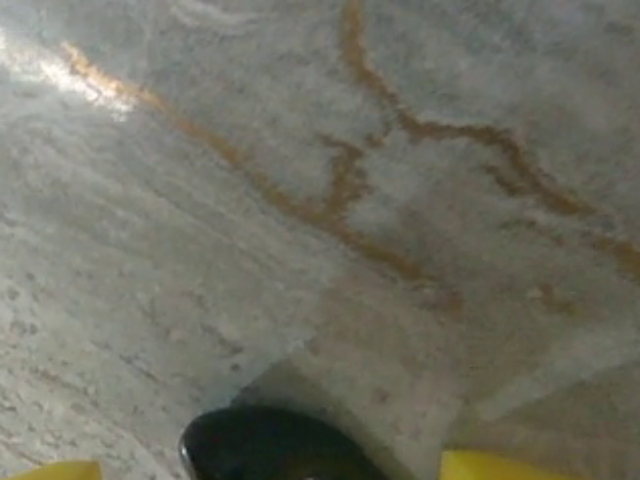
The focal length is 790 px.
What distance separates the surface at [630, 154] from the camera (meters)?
Its depth is about 0.074 m.
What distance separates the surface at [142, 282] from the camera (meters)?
Its depth is about 0.091 m.
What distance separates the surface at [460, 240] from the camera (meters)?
Its depth is about 0.081 m.
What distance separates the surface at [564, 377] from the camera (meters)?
Its depth is about 0.087 m.
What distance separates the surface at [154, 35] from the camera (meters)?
Its depth is about 0.075 m.
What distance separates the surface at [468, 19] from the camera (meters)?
Its depth is about 0.069 m.
